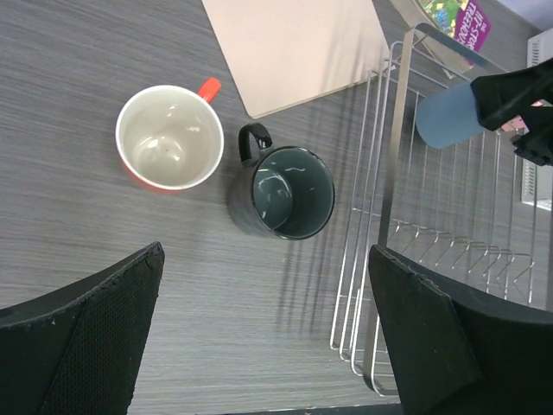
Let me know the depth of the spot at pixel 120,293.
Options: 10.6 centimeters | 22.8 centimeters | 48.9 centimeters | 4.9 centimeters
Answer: 10.6 centimeters
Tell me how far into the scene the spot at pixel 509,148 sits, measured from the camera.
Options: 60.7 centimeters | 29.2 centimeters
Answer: 60.7 centimeters
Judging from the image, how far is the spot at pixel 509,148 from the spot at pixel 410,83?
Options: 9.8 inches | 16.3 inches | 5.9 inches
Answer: 9.8 inches
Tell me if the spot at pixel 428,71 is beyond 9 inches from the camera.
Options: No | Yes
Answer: Yes
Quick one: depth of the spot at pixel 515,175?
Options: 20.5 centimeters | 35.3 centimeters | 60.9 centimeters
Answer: 60.9 centimeters
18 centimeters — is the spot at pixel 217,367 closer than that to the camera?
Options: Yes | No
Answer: No
